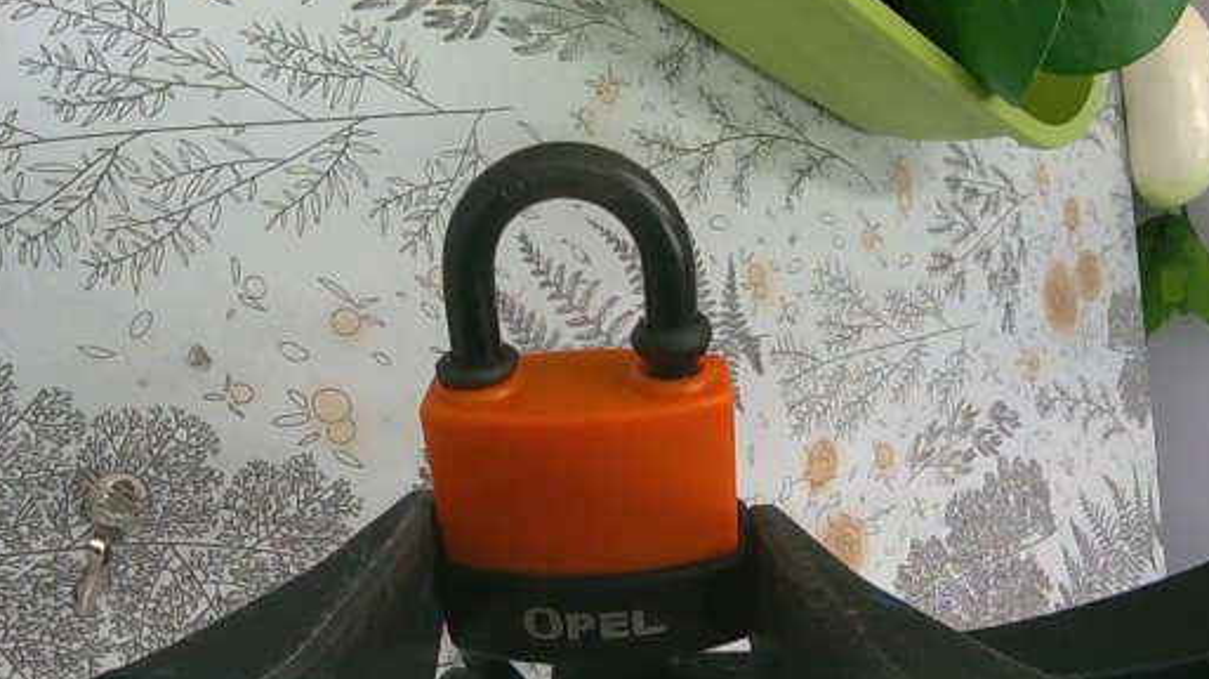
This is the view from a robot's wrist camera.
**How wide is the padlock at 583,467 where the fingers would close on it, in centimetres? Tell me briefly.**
4.1 cm

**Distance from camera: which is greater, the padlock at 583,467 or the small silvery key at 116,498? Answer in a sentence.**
The small silvery key is further away.

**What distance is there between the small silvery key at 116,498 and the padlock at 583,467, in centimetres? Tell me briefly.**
Close to 15.3 cm.

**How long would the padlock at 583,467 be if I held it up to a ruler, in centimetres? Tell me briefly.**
Around 6.8 cm long.

